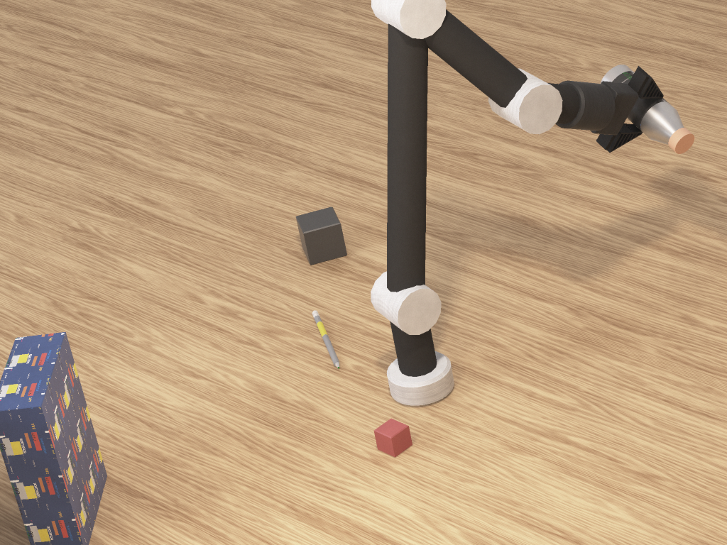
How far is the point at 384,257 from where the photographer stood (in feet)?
9.603

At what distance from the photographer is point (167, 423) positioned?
266.6 cm

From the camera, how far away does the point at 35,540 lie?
2.451 metres

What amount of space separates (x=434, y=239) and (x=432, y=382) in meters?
0.404

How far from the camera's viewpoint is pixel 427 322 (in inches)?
100.48

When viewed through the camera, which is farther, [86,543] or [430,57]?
[430,57]

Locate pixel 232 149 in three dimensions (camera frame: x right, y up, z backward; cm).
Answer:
(-20.2, 19.0, -329.3)

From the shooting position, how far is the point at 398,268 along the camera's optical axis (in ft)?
8.284

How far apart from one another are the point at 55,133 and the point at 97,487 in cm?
105.0

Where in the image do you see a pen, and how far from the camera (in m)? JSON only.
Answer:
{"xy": [326, 338], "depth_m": 2.756}

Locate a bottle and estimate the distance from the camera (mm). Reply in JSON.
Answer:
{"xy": [654, 116], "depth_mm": 2609}

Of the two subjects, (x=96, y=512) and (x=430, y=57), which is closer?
(x=96, y=512)

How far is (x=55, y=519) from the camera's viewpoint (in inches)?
95.82

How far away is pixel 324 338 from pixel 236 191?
48.0 centimetres

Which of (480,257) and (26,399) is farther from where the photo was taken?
(480,257)

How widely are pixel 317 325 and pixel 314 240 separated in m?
0.174

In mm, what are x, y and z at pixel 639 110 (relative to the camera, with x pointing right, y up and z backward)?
(339, 199, -2624)

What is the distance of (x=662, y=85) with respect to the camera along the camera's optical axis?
3.226 metres

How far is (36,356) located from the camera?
2446 mm
